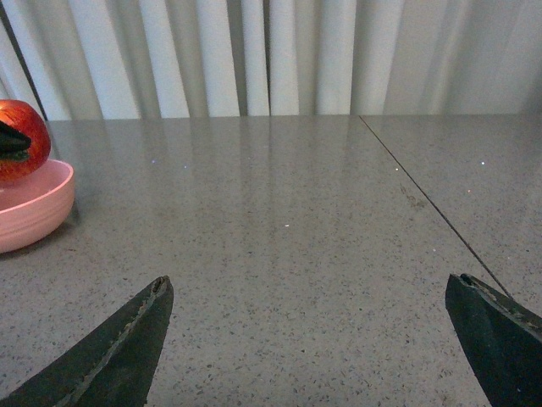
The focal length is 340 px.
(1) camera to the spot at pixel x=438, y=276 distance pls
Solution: around 27.9 cm
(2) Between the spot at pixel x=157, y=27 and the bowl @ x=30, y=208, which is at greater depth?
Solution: the spot at pixel x=157, y=27
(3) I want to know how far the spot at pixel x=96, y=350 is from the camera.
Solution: around 6.9 cm
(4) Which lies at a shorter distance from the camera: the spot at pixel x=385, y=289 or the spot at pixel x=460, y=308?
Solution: the spot at pixel x=460, y=308
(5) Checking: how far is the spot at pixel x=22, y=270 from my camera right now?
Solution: around 28.9 cm
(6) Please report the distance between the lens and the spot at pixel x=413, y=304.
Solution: around 25.2 cm
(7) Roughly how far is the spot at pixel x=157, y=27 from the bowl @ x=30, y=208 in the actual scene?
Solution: around 47.1 cm
